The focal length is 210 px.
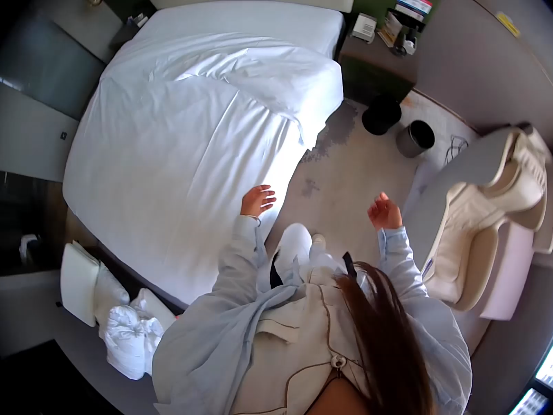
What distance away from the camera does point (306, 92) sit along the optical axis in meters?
0.796

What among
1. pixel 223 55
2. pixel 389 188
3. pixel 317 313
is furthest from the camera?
pixel 389 188

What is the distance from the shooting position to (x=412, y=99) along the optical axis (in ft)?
4.294

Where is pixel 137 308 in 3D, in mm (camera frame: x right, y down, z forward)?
(-906, 648, 1035)

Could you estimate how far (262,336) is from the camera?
0.242 metres

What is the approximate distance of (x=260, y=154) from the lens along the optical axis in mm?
857

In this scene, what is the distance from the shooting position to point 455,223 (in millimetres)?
950

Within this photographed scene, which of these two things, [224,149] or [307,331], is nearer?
[307,331]

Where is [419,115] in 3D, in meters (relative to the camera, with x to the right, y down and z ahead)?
(1.168, -0.752, 1.322)

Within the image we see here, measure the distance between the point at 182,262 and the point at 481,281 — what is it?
1.772 meters

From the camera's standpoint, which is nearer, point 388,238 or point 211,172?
point 388,238

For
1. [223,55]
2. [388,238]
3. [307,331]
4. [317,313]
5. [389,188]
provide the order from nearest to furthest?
1. [307,331]
2. [317,313]
3. [388,238]
4. [223,55]
5. [389,188]

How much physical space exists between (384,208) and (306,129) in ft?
1.792

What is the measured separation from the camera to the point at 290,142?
892mm

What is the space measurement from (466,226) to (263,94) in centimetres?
139.1

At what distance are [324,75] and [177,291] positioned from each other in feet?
3.920

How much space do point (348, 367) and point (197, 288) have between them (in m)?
0.806

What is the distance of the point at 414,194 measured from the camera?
1201 millimetres

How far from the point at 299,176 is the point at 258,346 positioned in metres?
1.276

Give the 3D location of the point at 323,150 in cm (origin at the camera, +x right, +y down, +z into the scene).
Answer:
(32.6, -39.9, 143.0)

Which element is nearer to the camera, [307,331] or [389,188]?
[307,331]

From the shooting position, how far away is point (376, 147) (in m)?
1.364

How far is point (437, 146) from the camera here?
131.4 cm
